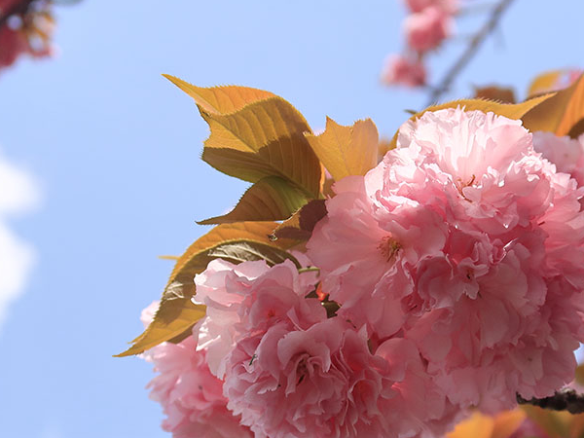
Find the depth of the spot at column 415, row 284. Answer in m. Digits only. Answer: 0.207
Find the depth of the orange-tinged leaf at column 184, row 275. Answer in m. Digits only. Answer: 0.240
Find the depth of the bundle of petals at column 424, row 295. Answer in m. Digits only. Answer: 0.205
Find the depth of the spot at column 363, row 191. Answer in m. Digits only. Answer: 0.218
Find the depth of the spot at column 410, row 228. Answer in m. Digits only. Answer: 0.204
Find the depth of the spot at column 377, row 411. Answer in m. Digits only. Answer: 0.220
